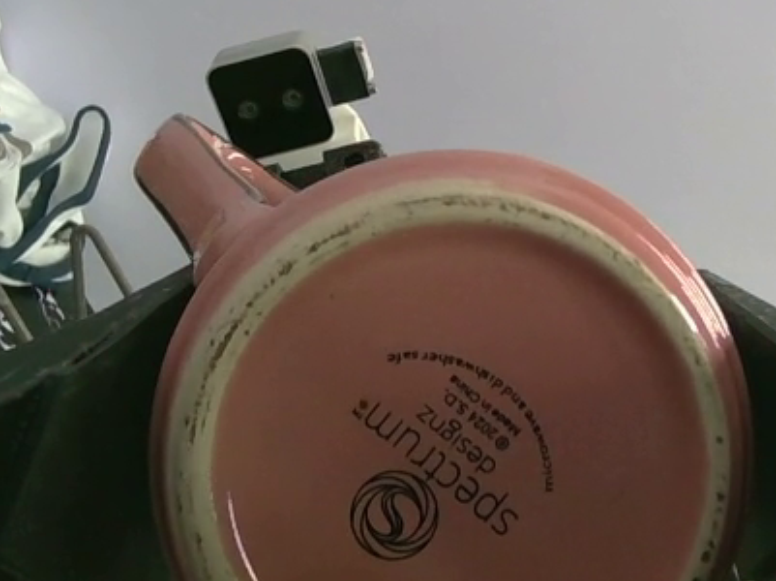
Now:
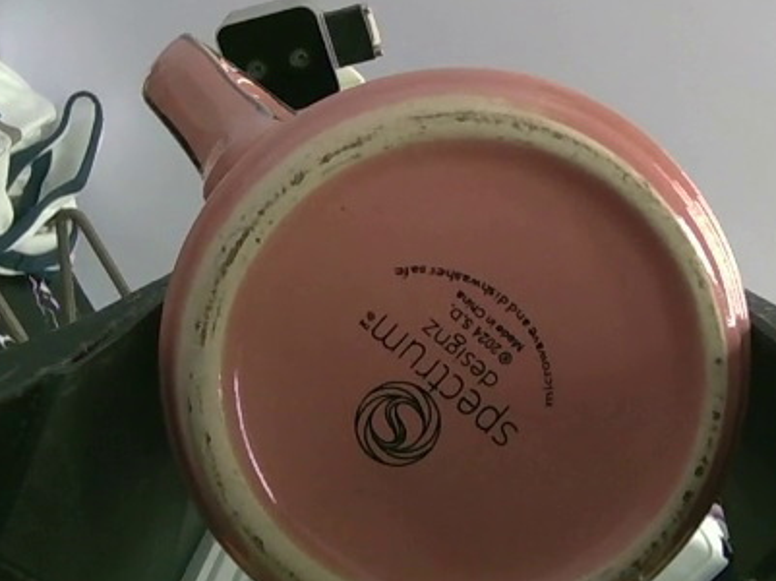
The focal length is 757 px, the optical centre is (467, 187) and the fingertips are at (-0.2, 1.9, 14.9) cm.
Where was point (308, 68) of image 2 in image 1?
[301, 108]
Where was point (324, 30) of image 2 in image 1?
[317, 69]
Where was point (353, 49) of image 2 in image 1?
[346, 86]
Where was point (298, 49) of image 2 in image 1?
[291, 89]
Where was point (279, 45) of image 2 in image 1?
[272, 86]
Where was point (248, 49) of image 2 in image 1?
[240, 90]
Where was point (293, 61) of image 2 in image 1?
[285, 101]
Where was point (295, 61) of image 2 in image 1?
[287, 101]
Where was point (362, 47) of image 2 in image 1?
[356, 84]
